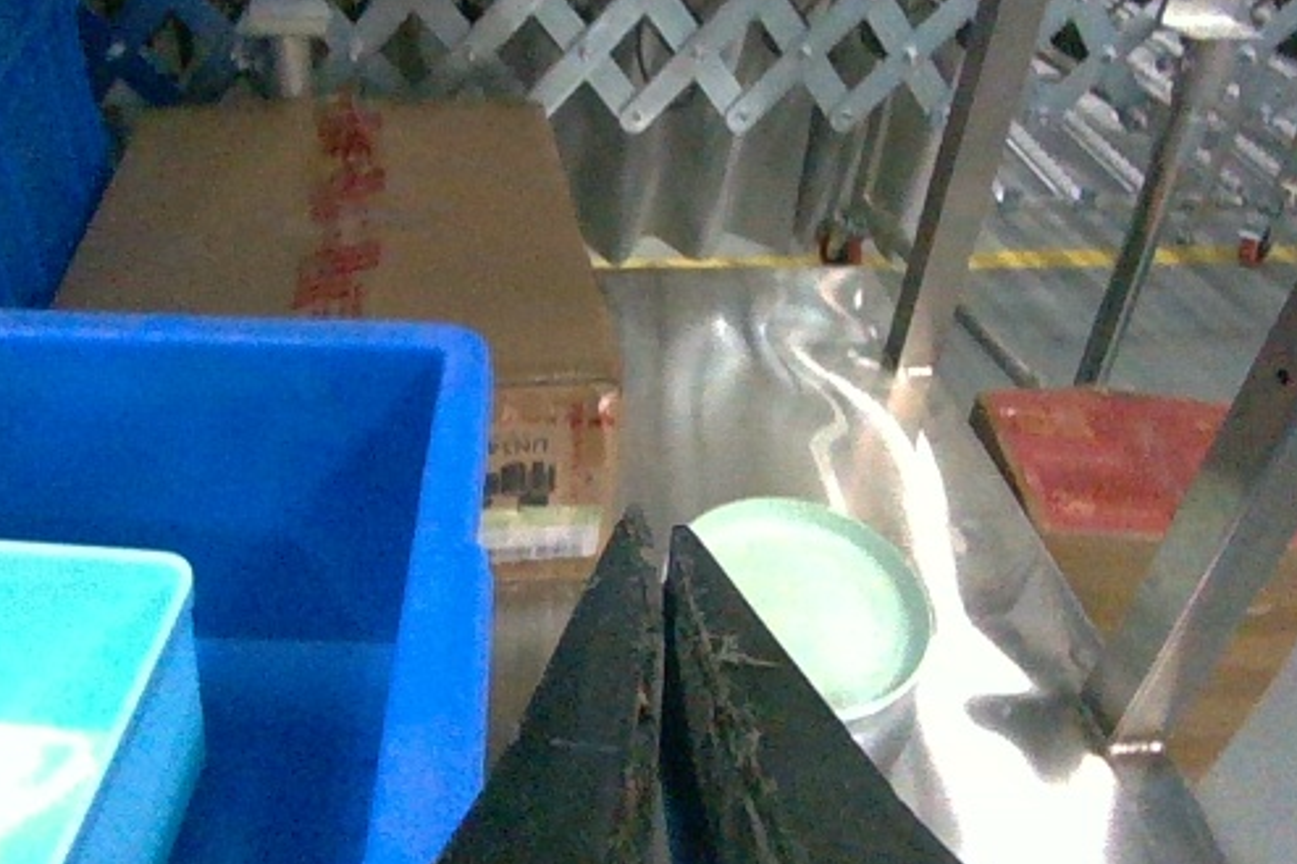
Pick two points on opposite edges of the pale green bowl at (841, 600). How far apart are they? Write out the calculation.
Physical size ≈ 18.0 cm
Edges: (760, 497), (911, 689)
Size in pixels = √((911 − 760)² + (689 − 497)²) = 244 px
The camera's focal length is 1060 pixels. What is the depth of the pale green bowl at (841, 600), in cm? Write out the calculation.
Depth = focal length × physical size ÷ size in pixels = 1060 × 18.0 ÷ 244 = 78.2 cm
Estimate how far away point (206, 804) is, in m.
0.415
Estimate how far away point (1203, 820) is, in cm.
62.8
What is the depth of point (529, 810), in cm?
6.6
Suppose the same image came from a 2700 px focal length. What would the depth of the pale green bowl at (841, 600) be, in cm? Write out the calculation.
Depth = focal length × physical size ÷ size in pixels = 2700 × 18.0 ÷ 244 = 199.2 cm
